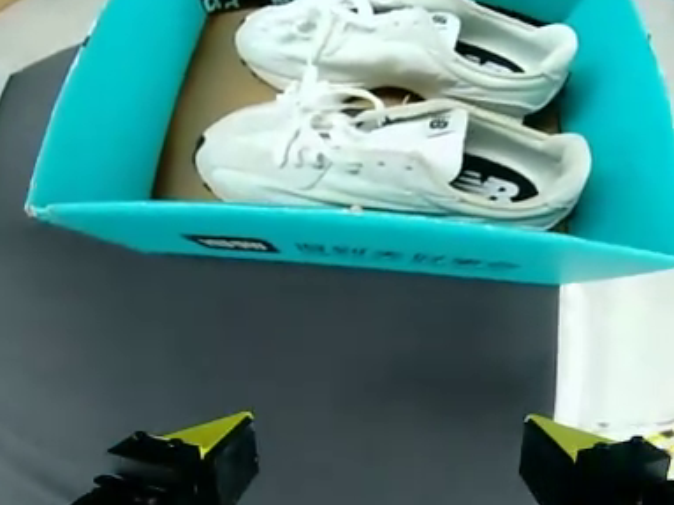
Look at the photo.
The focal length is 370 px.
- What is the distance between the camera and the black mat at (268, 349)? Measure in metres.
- 0.305 m
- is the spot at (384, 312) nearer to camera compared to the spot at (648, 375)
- Yep
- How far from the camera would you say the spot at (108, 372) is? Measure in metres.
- 0.311 m
